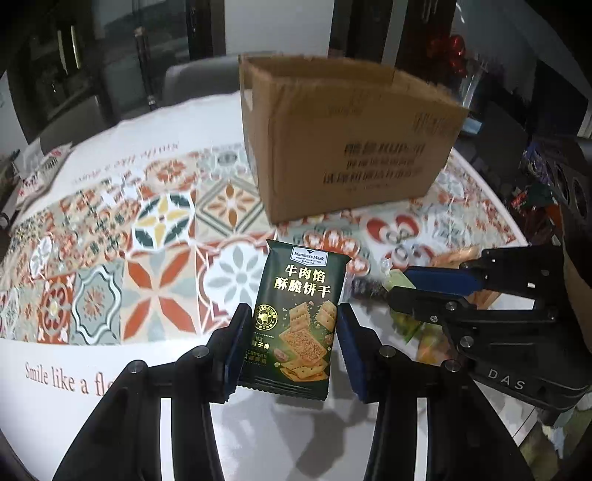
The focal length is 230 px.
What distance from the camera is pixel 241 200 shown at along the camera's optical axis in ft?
0.867

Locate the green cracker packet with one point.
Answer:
(296, 318)

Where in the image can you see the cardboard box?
(347, 140)

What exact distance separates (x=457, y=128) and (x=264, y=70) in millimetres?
235

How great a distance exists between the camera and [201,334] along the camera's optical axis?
179 mm

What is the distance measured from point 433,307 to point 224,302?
0.168 metres

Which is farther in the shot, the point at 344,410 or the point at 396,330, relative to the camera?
the point at 396,330

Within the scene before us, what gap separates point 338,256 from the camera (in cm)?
12.9

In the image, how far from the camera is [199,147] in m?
0.332

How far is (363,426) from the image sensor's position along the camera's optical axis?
0.466ft

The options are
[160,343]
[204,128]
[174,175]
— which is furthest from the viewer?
[204,128]

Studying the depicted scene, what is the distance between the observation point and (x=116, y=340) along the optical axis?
6.41 inches

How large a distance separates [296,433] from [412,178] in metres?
0.293

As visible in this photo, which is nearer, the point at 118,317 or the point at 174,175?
the point at 118,317

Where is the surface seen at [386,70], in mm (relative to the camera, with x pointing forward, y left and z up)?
(232, -135, 265)

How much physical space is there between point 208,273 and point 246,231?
62 mm

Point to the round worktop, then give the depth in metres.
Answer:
(110,295), 0.186 metres

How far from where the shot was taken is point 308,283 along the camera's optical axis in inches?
4.81

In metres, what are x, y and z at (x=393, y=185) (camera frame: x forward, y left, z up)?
(0.243, -0.119, 0.078)

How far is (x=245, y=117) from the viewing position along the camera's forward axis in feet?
0.746
